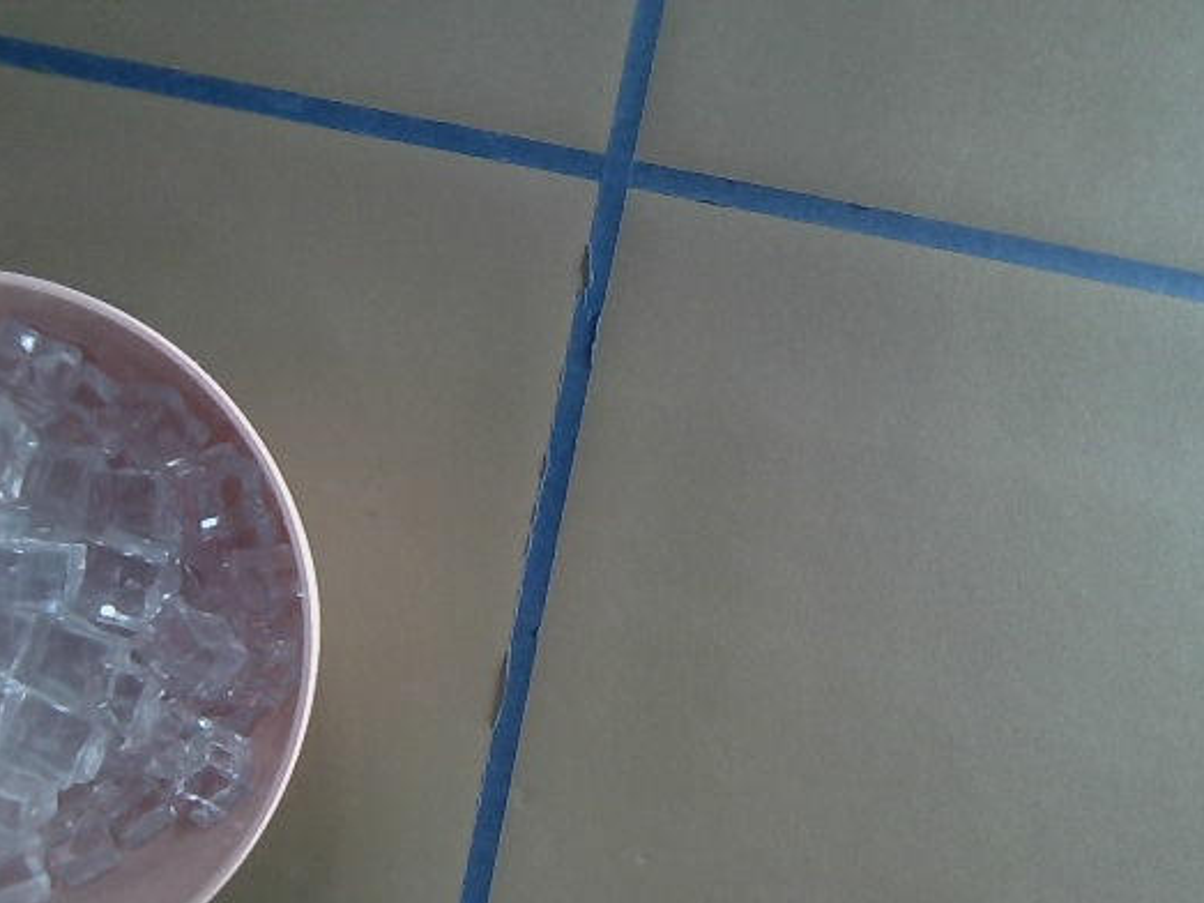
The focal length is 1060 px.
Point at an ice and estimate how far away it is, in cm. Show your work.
Position in the image: (35, 574)
Edge pixels: (30, 606), (36, 539)
Size in the image = sqrt((36 - 30)**2 + (606 - 539)**2) = 67 px
Real size ~ 2.0 cm
Distance = focal length * real size / size in the image = 1060 * 2.0 / 67 = 31.6 cm
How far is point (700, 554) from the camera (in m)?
0.390
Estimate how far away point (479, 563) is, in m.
0.388
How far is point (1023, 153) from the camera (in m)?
0.393
